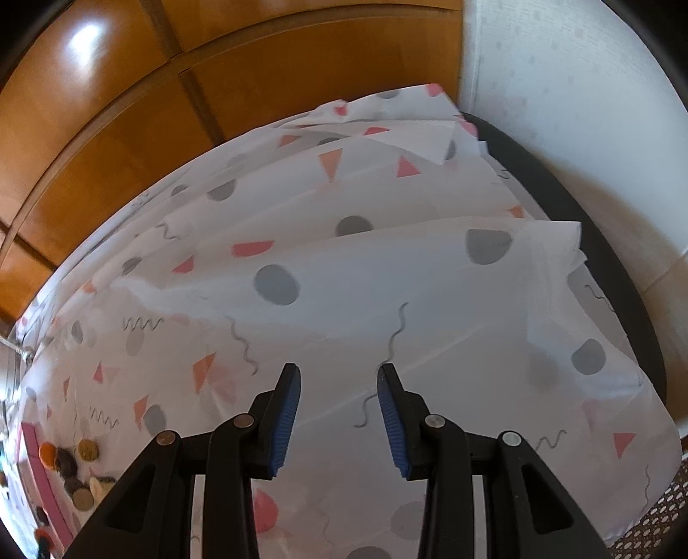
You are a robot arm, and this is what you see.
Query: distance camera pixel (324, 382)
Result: About 6.5 inches
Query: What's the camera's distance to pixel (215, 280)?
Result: About 7.1 inches
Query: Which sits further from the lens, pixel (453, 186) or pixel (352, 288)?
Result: Pixel (453, 186)
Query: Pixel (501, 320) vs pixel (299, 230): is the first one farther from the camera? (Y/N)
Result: N
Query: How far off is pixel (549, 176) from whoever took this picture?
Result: About 8.7 inches
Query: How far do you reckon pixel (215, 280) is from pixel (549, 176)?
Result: About 15.0 inches
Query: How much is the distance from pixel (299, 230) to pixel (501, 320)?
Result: About 6.9 inches
